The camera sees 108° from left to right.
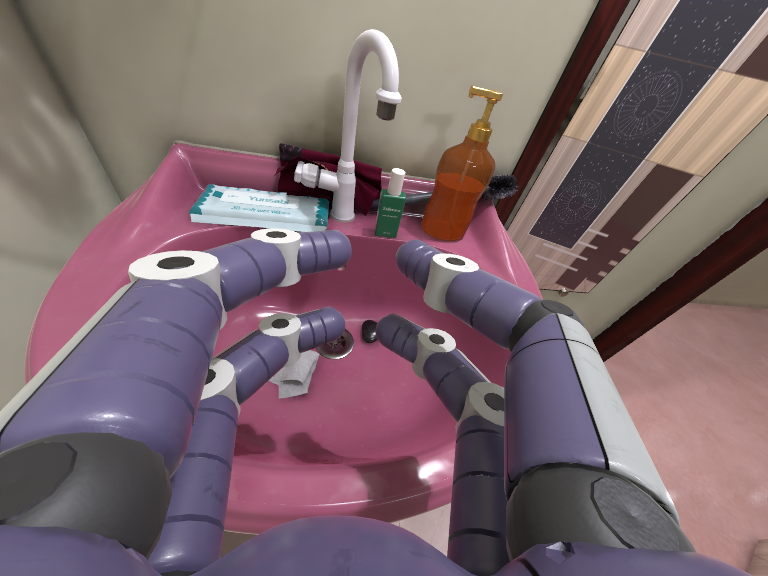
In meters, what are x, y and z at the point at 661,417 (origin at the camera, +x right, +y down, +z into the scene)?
(1.311, 0.612, 1.317)

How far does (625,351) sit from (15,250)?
7.291 feet

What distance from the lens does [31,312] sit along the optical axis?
327 mm

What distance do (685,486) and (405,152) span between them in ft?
5.522

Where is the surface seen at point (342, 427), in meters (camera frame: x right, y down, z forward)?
(-0.053, 0.178, 0.356)

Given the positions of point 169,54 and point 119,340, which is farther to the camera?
point 169,54

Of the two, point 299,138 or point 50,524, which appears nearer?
point 50,524

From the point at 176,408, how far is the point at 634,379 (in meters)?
1.987

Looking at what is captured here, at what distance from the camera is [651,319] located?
714mm

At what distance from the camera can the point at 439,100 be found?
37.9 cm

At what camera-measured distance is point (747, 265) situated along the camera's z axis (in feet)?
5.905

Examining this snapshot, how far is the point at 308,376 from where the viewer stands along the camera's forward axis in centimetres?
40.2

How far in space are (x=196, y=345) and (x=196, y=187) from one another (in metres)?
0.423

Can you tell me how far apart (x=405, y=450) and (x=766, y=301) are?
3.419 meters

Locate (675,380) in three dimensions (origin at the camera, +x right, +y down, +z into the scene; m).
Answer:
(1.563, 0.496, 1.495)

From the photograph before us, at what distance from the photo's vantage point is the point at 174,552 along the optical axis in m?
0.079

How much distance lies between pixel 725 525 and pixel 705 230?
125.7 centimetres

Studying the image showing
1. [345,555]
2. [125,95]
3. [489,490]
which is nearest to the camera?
[345,555]

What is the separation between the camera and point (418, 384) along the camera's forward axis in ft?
1.363

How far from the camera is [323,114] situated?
381 millimetres

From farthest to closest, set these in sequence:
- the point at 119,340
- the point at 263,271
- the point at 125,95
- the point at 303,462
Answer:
the point at 125,95, the point at 303,462, the point at 263,271, the point at 119,340

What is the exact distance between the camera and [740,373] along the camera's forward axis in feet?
5.321
